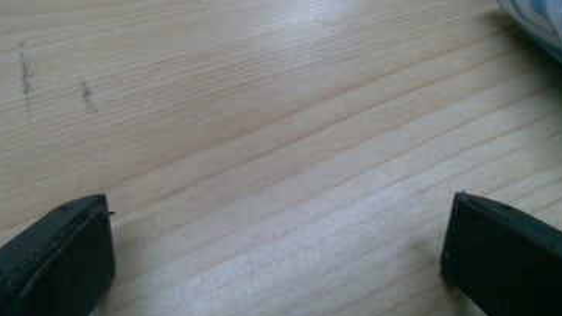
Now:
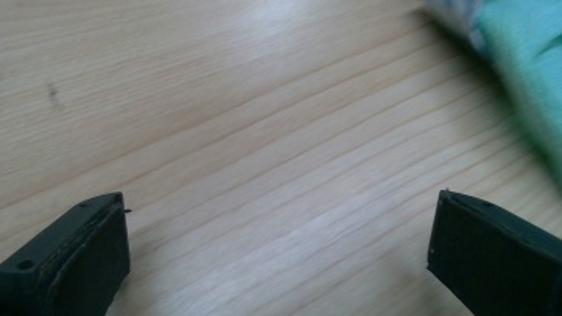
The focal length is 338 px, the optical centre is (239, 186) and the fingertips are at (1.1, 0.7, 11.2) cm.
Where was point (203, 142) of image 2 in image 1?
[245, 156]
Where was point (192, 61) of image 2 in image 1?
[237, 63]
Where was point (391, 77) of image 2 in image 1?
[460, 90]
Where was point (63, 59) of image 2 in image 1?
[99, 57]
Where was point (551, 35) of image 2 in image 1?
out of view
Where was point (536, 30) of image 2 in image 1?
out of view
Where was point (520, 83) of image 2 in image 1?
out of view
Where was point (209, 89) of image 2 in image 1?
[254, 96]
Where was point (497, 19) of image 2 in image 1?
out of view
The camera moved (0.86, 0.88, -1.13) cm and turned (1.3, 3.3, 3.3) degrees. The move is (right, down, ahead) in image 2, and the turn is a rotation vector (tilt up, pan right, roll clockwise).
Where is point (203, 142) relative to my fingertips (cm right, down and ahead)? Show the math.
Match in image 1: (245, 156)
Lens distortion: small
Corrected for the turn = (245, 156) rotated by (-1.3, -3.3, -3.3) degrees = (224, 164)
Parallax in y = 164 − 142 = 22 px
Pixels from centre = 164 − 186 = -22 px
Depth = (focal length × move down − pixels from centre × move ahead) ÷ parallax = (338 × 0.88 − (-22) × (-1.13)) ÷ 22 = (297.44 − 24.86) ÷ 22 = 272.58 ÷ 22 = 12.4 cm
Right of the camera = (x − centre x) × depth ÷ focal length = (203 − 239) × 12.4 ÷ 338 = -1.3 cm
Down from the camera = (y − centre y) × depth ÷ focal length = (142 − 186) × 12.4 ÷ 338 = -1.6 cm
Offset = (right, down, depth) − fingertips = (-1.3, -1.6, 12.4) − (1.1, 0.7, 11.2) = (-2.4, -2.3, 1.2) cm
Between the fingers? no
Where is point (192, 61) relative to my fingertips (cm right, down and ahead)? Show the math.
Match in image 1: (237, 63)
Lens distortion: small
Corrected for the turn = (237, 63) rotated by (-1.3, -3.3, -3.3) degrees = (211, 72)
Parallax in x = 211 − 192 = 19 px
Pixels from centre = 211 − 239 = -28 px
Depth = (focal length × move right − pixels from centre × move ahead) ÷ parallax = (338 × 0.86 − (-28) × (-1.13)) ÷ 19 = (290.68 − 31.64) ÷ 19 = 259.04 ÷ 19 = 13.6 cm
Right of the camera = (x − centre x) × depth ÷ focal length = (192 − 239) × 13.6 ÷ 338 = -1.9 cm
Down from the camera = (y − centre y) × depth ÷ focal length = (61 − 186) × 13.6 ÷ 338 = -5.0 cm
Offset = (right, down, depth) − fingertips = (-1.9, -5.0, 13.6) − (1.1, 0.7, 11.2) = (-3.0, -5.7, 2.4) cm
Between the fingers? no
